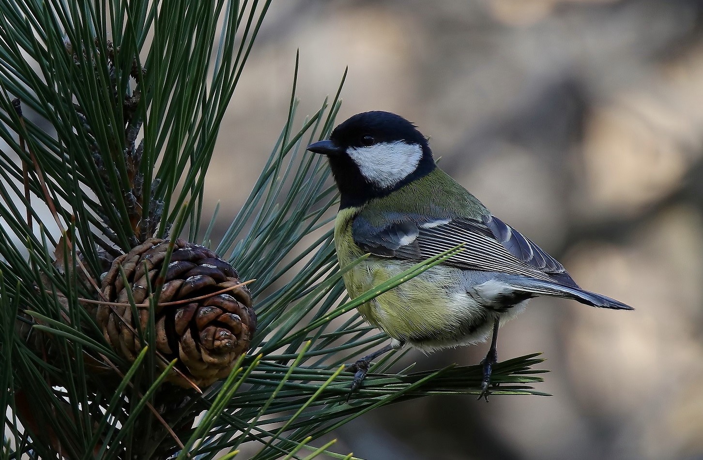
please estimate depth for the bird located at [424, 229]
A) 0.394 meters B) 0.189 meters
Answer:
A
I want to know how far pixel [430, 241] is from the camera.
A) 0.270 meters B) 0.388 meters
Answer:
B
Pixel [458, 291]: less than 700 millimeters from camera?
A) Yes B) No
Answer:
A
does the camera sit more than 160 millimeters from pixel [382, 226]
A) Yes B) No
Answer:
A
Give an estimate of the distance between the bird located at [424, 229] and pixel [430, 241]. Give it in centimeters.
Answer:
0.8 centimeters.
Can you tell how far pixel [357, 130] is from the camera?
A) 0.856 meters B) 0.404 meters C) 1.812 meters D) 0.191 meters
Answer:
B
